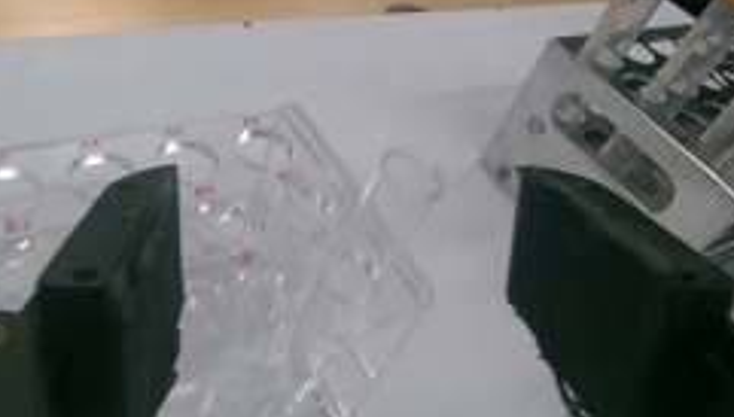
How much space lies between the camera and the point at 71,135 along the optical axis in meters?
0.267

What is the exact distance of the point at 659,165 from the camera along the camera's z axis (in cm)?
27.4

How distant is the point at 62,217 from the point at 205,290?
0.039m

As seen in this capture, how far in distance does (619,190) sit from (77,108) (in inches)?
9.18

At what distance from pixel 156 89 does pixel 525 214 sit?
236mm

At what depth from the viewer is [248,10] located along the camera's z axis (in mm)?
418

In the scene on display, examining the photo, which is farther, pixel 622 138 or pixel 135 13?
pixel 135 13

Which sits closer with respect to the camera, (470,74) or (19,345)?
(19,345)

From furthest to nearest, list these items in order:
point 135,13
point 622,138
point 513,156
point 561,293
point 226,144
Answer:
point 135,13 → point 513,156 → point 622,138 → point 226,144 → point 561,293

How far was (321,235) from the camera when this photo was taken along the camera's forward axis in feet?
0.573

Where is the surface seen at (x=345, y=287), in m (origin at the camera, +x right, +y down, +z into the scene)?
(-0.006, 0.020, 0.166)

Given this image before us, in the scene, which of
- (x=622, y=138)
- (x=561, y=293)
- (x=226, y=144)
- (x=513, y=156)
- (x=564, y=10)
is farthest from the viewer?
(x=564, y=10)

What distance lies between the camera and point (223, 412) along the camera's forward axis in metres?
0.177

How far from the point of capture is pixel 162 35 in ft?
1.099

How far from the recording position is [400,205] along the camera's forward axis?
152 mm

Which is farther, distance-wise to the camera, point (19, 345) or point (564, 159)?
point (564, 159)

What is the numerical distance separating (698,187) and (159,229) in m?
0.227

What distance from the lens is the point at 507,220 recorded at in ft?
1.050

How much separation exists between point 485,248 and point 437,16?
204 millimetres

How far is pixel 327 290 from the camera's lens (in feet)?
0.538

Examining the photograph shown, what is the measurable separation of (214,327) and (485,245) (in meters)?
0.179

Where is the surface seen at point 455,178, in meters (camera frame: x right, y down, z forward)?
(0.042, -0.015, 0.330)

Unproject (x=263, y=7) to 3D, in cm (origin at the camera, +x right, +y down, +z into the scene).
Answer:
(-6.8, -13.2, 42.8)
